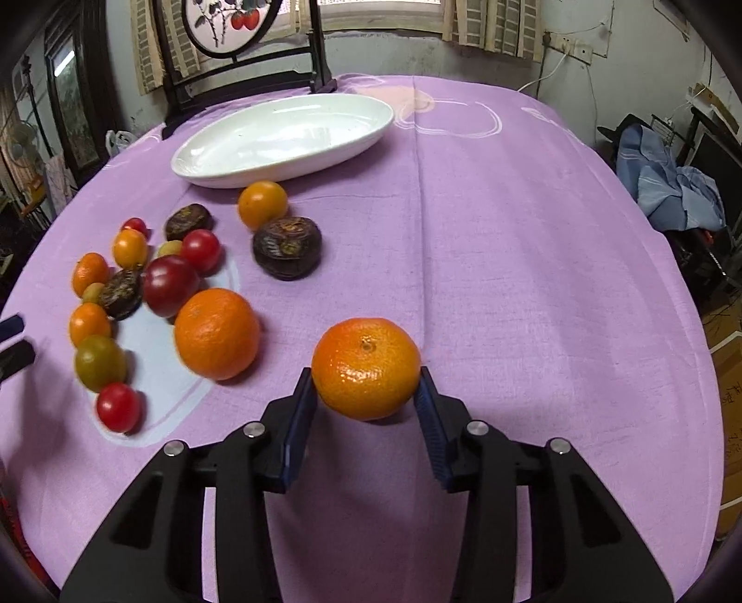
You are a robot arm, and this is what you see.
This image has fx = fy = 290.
**Question:** If the image is rotated 180 degrees, which side of the larger orange at (217, 333) does the mandarin at (367, 369) end up on: right or left?
**Answer:** Left.

**Question:** With the camera held level facing north, which way from centre lies the larger orange at (217, 333), west or east?
**Answer:** West.

